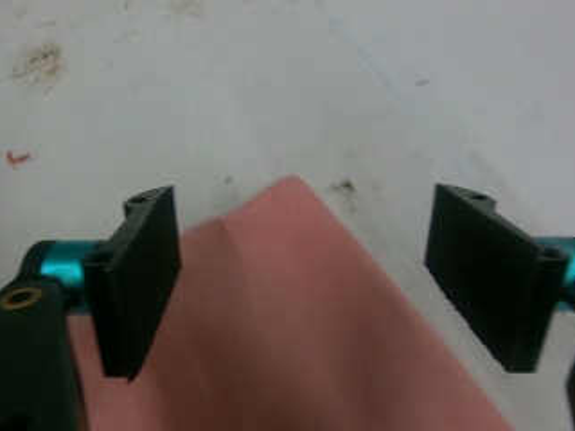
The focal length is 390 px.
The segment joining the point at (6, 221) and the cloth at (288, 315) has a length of 11.5cm.
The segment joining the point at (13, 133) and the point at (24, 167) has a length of 2.0cm.
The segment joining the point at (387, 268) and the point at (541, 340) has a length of 5.7cm.
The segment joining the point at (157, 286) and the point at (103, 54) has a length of 14.3cm.
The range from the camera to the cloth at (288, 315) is 12.3cm.
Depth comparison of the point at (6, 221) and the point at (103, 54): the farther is the point at (103, 54).
